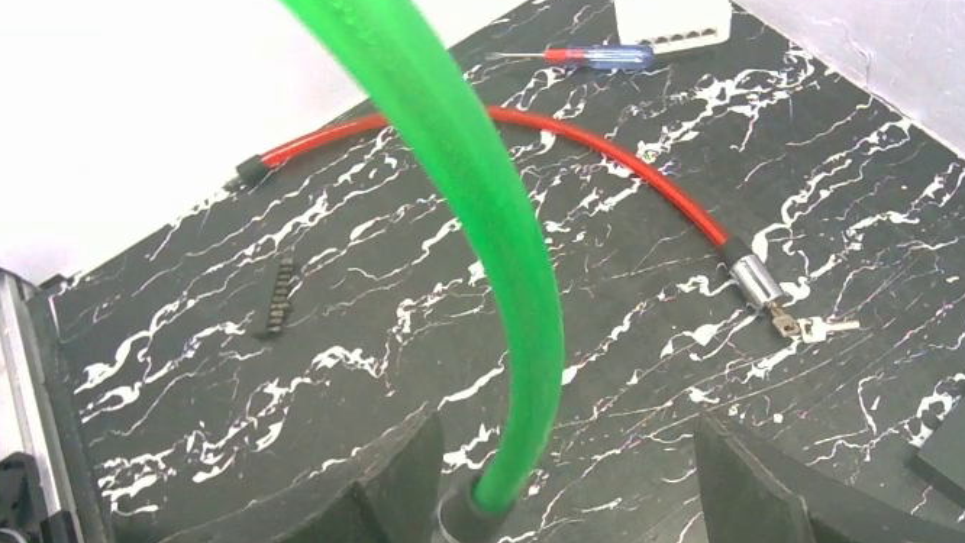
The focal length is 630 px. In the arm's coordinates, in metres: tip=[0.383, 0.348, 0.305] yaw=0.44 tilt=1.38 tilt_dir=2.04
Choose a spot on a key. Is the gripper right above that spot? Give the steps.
Key: pixel (817, 329)
Where the gripper would land: (569, 424)
Gap right in the picture ≈ 0.135 m
Gap up in the picture ≈ 0.167 m
Picture right, in the arm's axes = (cos(yaw), sin(yaw)) = (cos(0.44), sin(0.44)) = (0.905, 0.426)
Picture up, in the arm's axes = (-sin(yaw), cos(yaw)) = (-0.426, 0.905)
Move = gap right × picture right + gap up × picture up = 0.135 × (0.905, 0.426) + 0.167 × (-0.426, 0.905) = (0.051, 0.209) m
Target = tip + move = (0.383, 0.348) + (0.051, 0.209) = (0.434, 0.557) m
Distance to move = √(0.051² + 0.209²) = 0.215 m
Lined up (within 0.02 m)? 0.215 ≥ 0.02, so no
